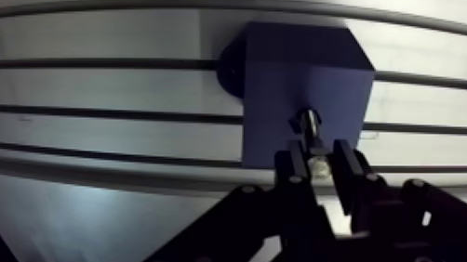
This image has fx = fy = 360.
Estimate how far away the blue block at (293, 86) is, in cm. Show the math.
True span ≈ 7.9 cm
Edge pixels: (240, 100), (373, 67)
Apparent span = √((373 - 240)² + (100 - 67)²) = 137 px
Depth = focal length · true span / apparent span = 360 · 7.9 / 137 = 20.8 cm
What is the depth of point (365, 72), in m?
0.195
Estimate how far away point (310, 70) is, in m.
0.195
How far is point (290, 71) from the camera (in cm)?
19.5
